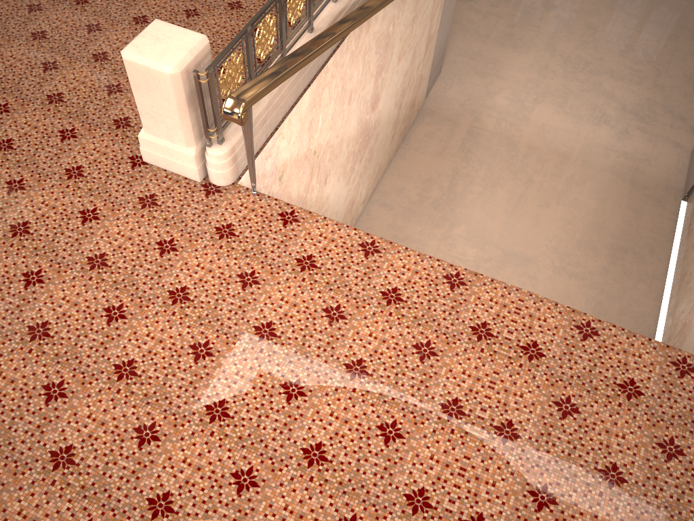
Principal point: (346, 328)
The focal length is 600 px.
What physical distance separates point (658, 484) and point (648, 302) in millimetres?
4896

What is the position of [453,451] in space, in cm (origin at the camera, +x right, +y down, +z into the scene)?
(55, 64, 310)

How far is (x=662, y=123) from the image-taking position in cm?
909

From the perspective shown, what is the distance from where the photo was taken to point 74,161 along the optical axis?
401cm

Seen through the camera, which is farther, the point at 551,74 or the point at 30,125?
the point at 551,74

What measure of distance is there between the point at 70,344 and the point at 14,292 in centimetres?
52

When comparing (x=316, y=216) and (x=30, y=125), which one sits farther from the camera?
(x=30, y=125)

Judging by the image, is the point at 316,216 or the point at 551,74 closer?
the point at 316,216

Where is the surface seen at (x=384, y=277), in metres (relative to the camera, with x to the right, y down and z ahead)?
(0.23, -0.31, 3.65)

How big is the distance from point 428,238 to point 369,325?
4464 millimetres

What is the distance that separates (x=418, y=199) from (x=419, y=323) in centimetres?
486

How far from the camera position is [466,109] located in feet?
29.6

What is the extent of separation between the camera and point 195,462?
300 cm

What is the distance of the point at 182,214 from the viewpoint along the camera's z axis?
3822 millimetres

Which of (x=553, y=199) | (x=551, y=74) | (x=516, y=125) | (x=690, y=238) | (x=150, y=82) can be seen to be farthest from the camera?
(x=551, y=74)

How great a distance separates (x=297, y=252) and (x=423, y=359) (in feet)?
3.41

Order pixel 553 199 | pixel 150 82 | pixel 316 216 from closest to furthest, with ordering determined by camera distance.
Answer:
pixel 150 82
pixel 316 216
pixel 553 199

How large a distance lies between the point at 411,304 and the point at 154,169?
6.46ft

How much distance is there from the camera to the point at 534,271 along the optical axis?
7.50 meters

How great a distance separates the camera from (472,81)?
9.35 meters

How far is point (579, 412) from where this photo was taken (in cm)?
326

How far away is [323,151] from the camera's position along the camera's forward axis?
17.8ft

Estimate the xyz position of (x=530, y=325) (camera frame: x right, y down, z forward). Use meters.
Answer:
(1.08, -0.02, 3.53)
